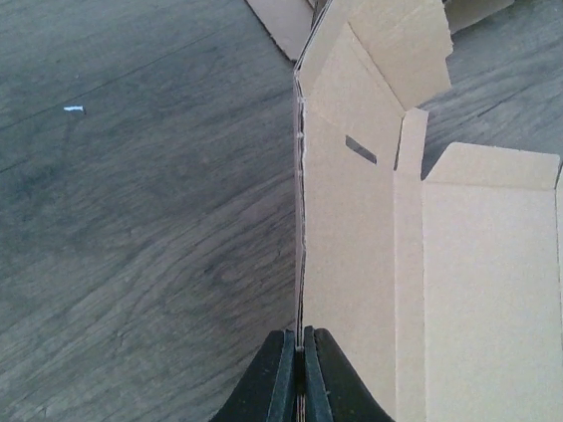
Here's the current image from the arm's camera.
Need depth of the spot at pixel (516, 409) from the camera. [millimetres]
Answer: About 267 mm from the camera.
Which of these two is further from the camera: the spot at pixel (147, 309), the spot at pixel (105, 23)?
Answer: That's the spot at pixel (105, 23).
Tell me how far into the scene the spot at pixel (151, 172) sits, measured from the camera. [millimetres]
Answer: Roughly 304 mm from the viewpoint.
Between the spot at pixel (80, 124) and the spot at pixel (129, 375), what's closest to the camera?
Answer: The spot at pixel (129, 375) is closer to the camera.
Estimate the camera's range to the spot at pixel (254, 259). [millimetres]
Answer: The depth is 294 mm.
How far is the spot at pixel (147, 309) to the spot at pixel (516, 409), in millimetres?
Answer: Around 270 mm, point to point.
